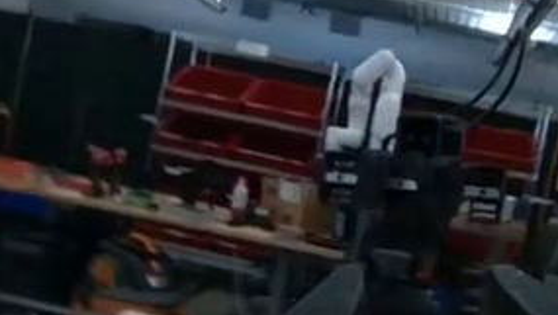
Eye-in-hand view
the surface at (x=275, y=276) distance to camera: 3.40 m
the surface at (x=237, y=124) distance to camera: 3.92 m
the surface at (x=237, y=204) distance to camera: 3.41 m
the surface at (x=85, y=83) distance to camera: 4.19 m
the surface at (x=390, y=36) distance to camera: 4.86 m
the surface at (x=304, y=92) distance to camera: 3.92 m
